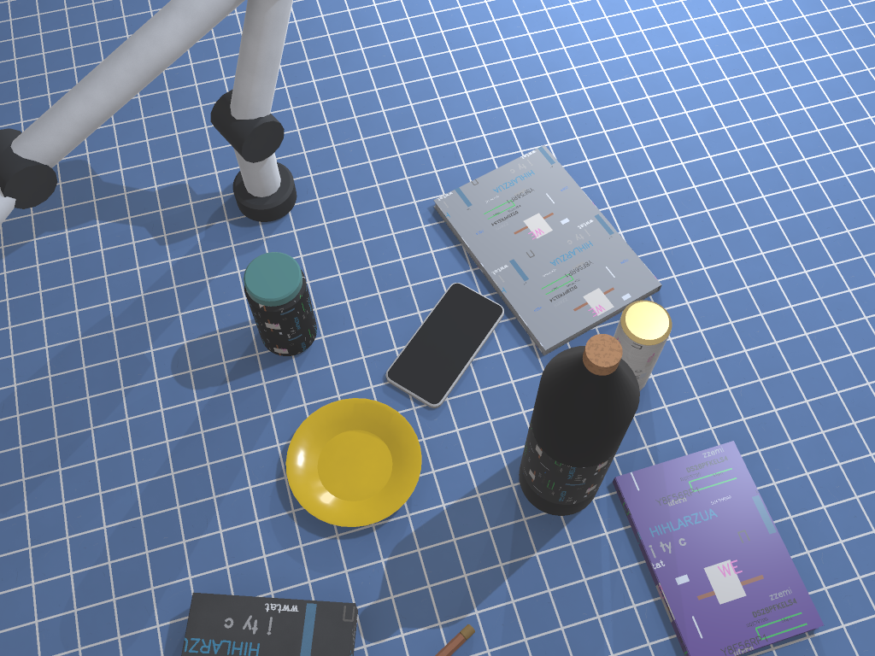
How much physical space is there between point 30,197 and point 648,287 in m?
0.704

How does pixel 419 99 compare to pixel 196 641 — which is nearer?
pixel 196 641

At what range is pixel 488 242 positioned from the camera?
1.151 m

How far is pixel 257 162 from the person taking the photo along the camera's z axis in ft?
3.604

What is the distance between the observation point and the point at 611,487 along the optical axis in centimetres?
101.9

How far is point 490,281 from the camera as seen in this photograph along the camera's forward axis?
3.740 ft

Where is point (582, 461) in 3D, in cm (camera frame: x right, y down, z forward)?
(13.3, 12.2, 85.3)

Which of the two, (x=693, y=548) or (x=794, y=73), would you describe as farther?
(x=794, y=73)

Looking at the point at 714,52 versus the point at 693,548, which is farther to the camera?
the point at 714,52

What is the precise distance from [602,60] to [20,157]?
0.777 m

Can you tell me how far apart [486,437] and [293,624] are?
29.0 centimetres

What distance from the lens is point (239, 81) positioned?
39.84 inches

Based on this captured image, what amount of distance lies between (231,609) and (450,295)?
43.6 cm

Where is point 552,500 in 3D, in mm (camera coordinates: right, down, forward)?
(119, 178, 963)

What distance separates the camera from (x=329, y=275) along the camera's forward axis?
114.5 centimetres

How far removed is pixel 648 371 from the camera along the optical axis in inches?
40.20

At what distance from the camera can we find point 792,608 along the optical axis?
943 mm
